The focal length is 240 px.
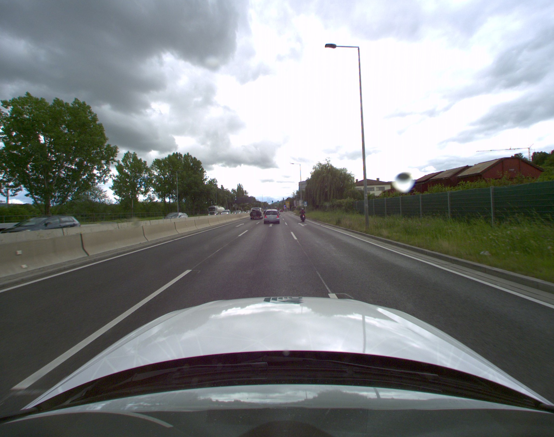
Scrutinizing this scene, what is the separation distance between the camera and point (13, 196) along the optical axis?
31.7m

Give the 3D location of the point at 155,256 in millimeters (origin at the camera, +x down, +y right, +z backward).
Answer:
(1252, -4031, -8021)

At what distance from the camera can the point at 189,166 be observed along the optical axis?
230 feet

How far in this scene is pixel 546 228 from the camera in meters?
6.71

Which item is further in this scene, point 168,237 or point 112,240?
point 168,237

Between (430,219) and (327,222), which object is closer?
(430,219)

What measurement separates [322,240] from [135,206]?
59512mm

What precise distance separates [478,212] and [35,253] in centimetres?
1599

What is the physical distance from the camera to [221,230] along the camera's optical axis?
1901 cm

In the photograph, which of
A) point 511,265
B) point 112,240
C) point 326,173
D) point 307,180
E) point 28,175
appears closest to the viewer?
point 511,265

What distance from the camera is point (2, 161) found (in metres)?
29.5

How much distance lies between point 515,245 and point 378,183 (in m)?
77.7

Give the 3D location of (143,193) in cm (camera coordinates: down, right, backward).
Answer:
(-574, -3078, -5489)

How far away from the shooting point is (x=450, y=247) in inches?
292

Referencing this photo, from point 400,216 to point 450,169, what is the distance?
237 inches

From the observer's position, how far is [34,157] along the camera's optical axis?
29888 mm

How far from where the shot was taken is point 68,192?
3333 centimetres

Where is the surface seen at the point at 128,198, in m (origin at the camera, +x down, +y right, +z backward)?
(-4.18, -30.91, -49.62)

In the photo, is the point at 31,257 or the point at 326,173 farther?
the point at 326,173

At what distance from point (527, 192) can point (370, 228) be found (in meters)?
6.73

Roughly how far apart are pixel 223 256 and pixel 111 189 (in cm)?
5380

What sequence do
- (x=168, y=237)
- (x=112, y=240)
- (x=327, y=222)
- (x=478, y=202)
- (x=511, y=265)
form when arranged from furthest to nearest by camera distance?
(x=327, y=222)
(x=168, y=237)
(x=478, y=202)
(x=112, y=240)
(x=511, y=265)

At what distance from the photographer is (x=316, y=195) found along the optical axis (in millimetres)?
51863
